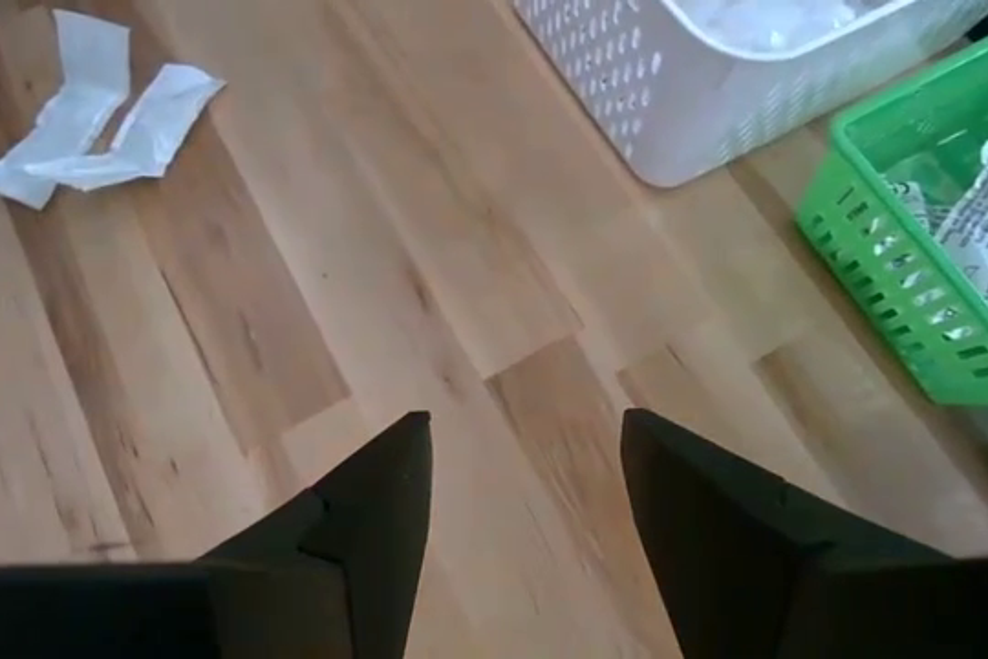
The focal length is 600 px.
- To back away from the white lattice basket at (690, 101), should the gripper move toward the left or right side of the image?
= left
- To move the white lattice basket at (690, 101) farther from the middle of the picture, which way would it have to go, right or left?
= right
